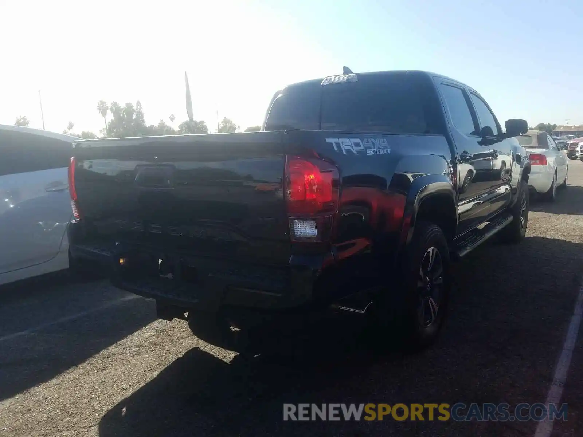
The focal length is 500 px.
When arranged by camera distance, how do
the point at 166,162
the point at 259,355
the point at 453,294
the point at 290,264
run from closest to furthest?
the point at 290,264 → the point at 166,162 → the point at 259,355 → the point at 453,294

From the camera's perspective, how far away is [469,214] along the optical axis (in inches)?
171

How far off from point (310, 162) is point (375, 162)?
21.1 inches

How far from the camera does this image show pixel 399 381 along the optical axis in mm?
3000

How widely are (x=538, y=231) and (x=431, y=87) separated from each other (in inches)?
168

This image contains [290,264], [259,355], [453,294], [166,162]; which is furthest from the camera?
[453,294]

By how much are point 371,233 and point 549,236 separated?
525cm

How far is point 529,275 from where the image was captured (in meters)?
5.03

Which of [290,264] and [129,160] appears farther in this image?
[129,160]

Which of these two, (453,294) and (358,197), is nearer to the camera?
(358,197)

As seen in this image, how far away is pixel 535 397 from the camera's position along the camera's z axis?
108 inches

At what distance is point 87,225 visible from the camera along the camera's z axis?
337 cm

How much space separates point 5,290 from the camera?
16.8 feet

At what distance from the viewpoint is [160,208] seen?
286 cm

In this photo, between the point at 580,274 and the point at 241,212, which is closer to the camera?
the point at 241,212

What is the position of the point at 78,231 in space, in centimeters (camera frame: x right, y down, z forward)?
(-145, 9, 339)

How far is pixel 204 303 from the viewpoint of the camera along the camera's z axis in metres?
2.63

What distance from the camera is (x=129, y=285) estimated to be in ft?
9.80

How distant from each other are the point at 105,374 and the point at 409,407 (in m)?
1.92

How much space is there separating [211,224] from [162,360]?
1278 millimetres

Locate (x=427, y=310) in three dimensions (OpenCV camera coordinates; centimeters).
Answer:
(93, 63, 339)

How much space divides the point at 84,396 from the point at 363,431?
5.46 feet

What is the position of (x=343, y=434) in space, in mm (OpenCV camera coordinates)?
(262, 1084, 2502)
